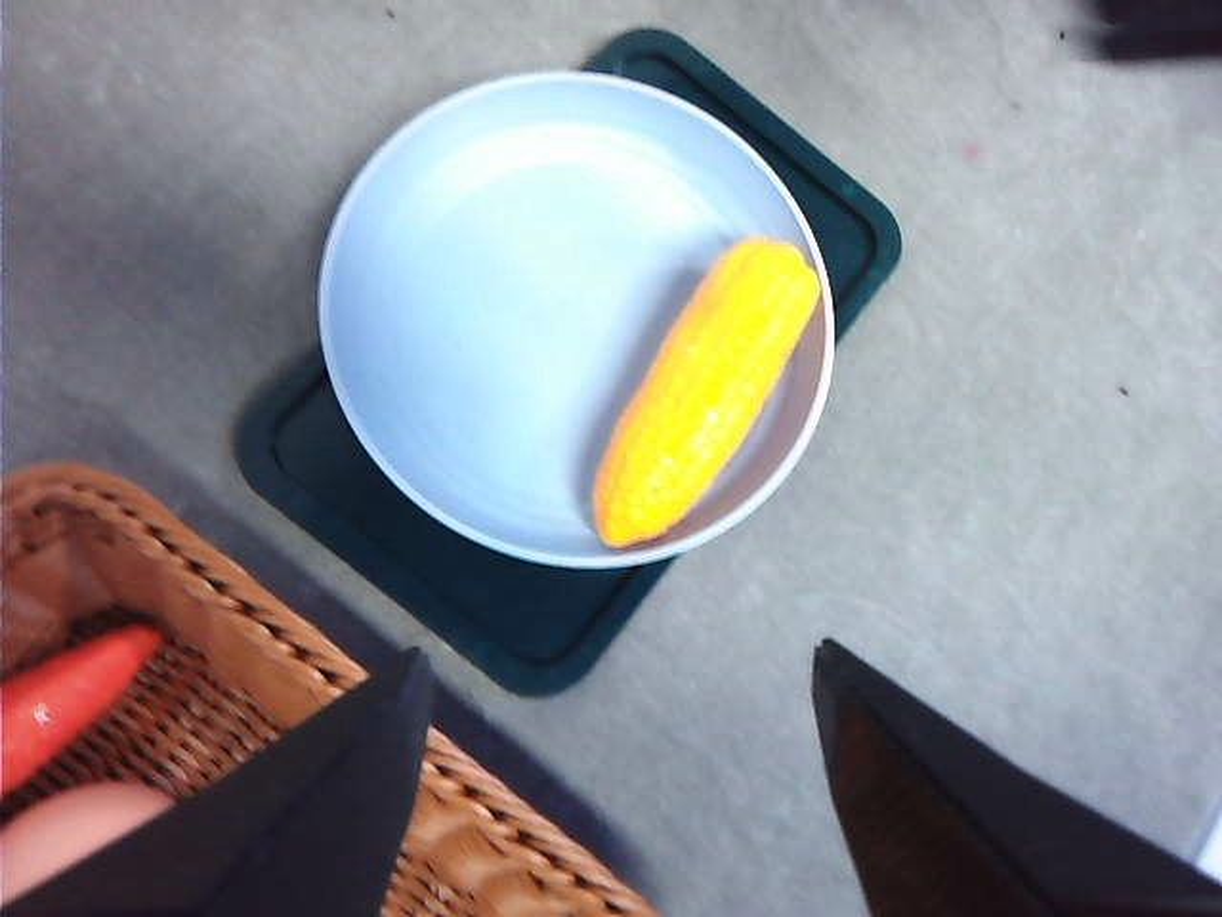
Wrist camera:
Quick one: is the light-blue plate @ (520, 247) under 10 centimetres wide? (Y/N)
N
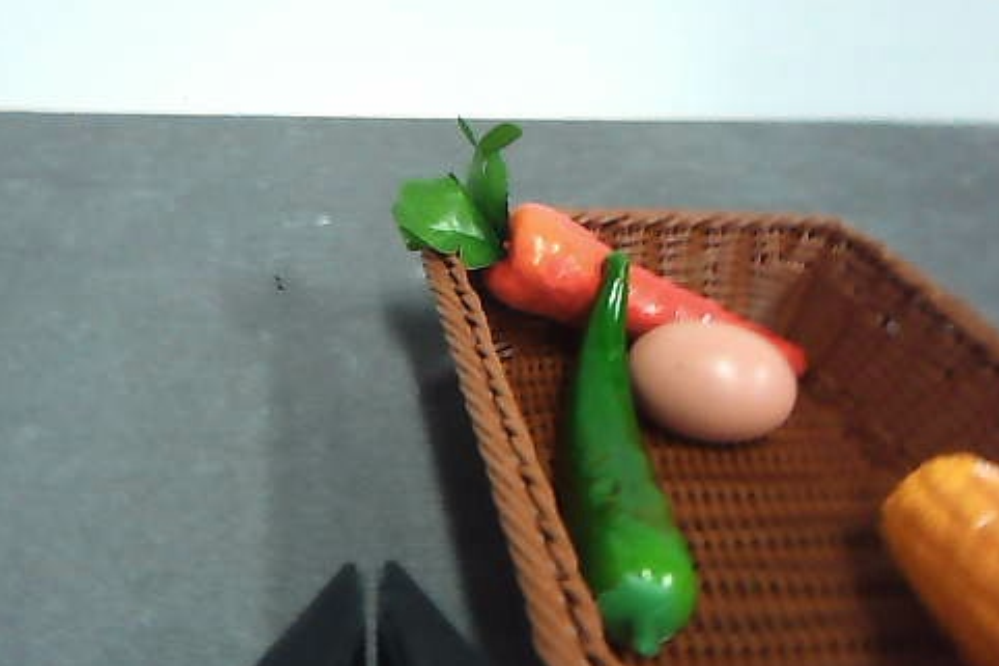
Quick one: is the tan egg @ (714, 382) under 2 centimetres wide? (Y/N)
N
